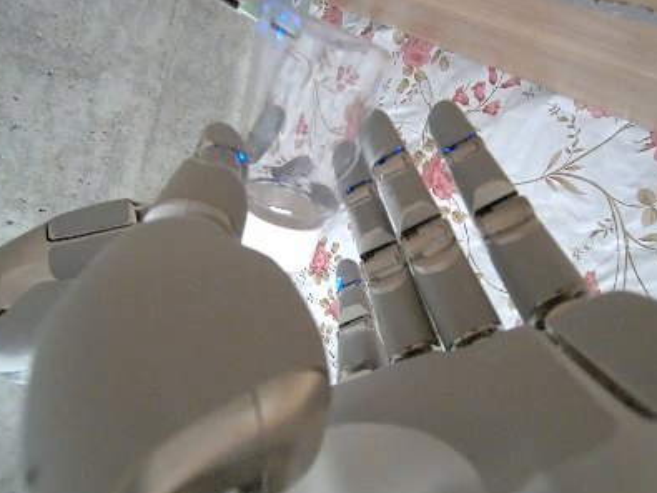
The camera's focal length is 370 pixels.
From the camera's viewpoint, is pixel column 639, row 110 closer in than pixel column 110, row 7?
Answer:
yes
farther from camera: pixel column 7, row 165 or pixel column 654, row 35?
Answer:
pixel column 7, row 165
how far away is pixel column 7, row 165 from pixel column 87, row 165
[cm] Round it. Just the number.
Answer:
12
